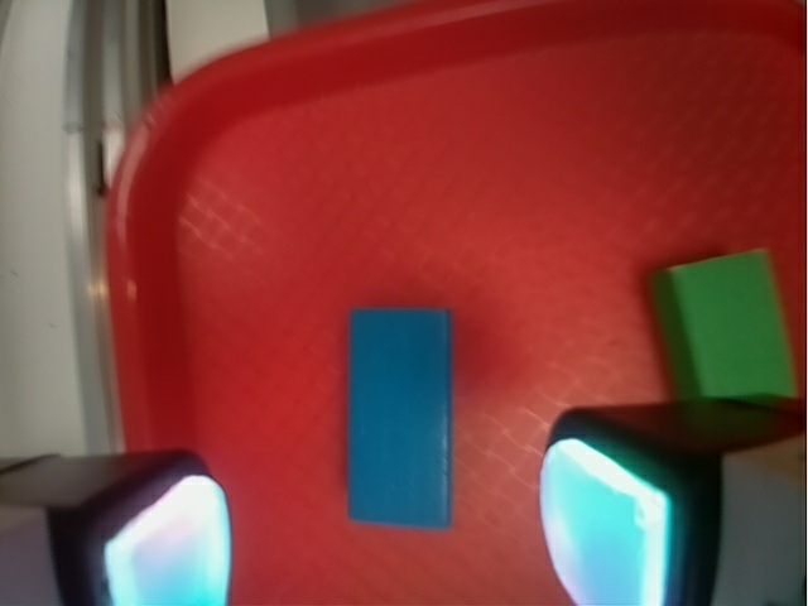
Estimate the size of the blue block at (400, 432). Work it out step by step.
True size ≈ 6.1 cm
Edge pixels: (400, 309), (400, 524)
Apparent size = 524 − 309 = 215 px
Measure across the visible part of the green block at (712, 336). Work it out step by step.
True size ≈ 3.3 cm
Edge pixels: (666, 346), (784, 321)
Apparent size = √((784 − 666)² + (346 − 321)²) = 121 px
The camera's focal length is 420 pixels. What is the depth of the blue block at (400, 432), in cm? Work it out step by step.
Distance from the camera = focal length × true size / apparent size = 420 × 6.1 / 215 = 11.9 cm
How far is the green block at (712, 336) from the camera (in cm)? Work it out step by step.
Distance from the camera = focal length × true size / apparent size = 420 × 3.3 / 121 = 11.5 cm
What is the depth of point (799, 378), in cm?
11.2
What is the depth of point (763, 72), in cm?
11.9
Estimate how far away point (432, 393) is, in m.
0.118
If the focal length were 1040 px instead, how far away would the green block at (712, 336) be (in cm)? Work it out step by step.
Distance from the camera = focal length × true size / apparent size = 1040 × 3.3 / 121 = 28.4 cm
